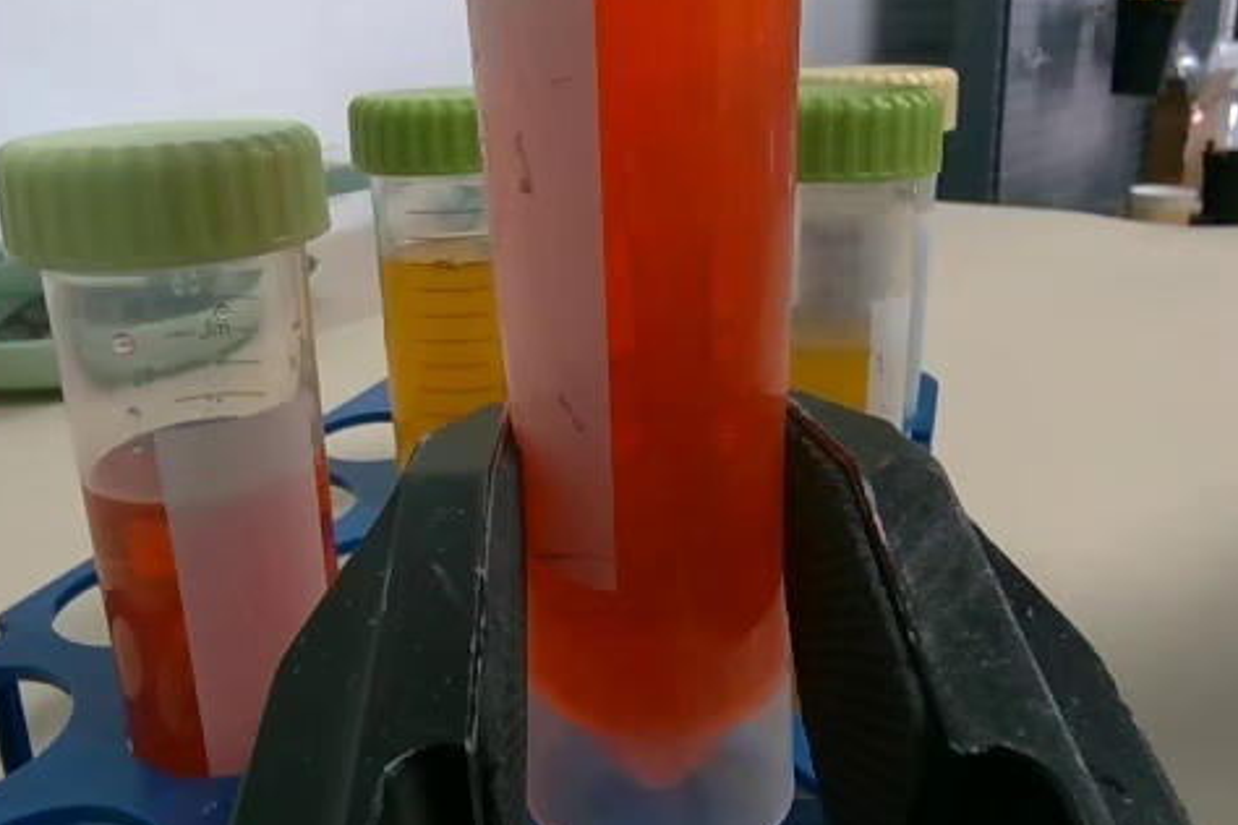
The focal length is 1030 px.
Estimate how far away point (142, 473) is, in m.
0.112
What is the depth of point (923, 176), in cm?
14.8
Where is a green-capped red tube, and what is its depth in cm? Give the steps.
Pixel: (643, 291)
Edges: (497, 292), (790, 292)
Size in the image = 790 - 497 = 293 px
True size ≈ 2.5 cm
Depth = focal length · true size / size in the image = 1030 · 2.5 / 293 = 8.8 cm
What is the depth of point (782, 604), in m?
0.096
